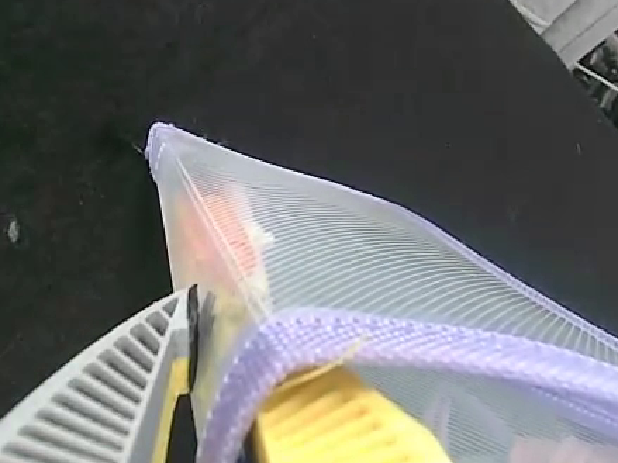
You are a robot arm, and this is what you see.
Input: Now determine: the spot at (394, 97) or the spot at (69, 10), which is farther from the camera?
Output: The spot at (394, 97).
Input: Estimate how far from the lens the spot at (76, 327) is. Use cm.
Output: 26.5 centimeters.
Input: How far into the scene is the spot at (428, 332), counting from the camera in cm?
Output: 12.1 centimeters.
Input: Tell me the distance from the camera to the spot at (125, 318). Use cm.
Output: 27.6 centimeters.
Input: Say the depth of the spot at (570, 293). Use cm.
Output: 40.9 centimeters.
Input: Depth reading at the spot at (569, 208) in cm?
Output: 42.3 centimeters.
